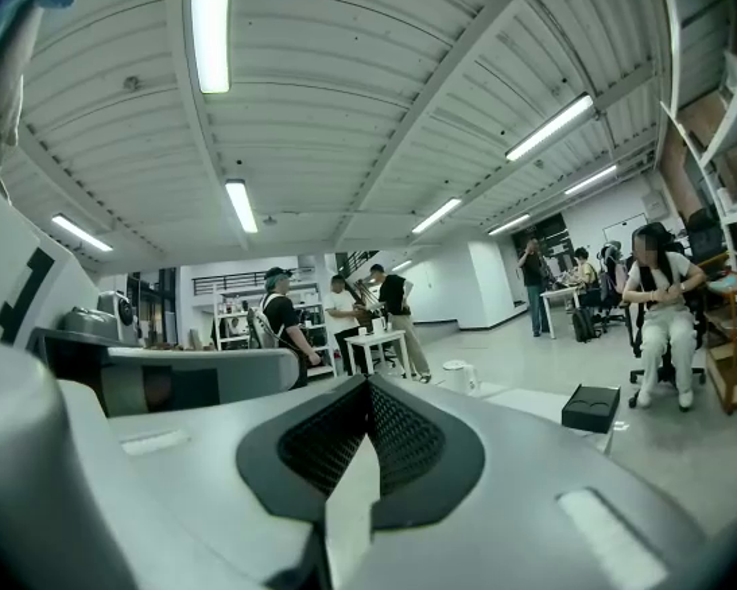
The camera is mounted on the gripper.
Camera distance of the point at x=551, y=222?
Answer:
approx. 4.29 meters
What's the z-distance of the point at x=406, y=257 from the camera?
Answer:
approx. 6.50 meters
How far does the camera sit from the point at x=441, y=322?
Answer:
approx. 6.21 meters
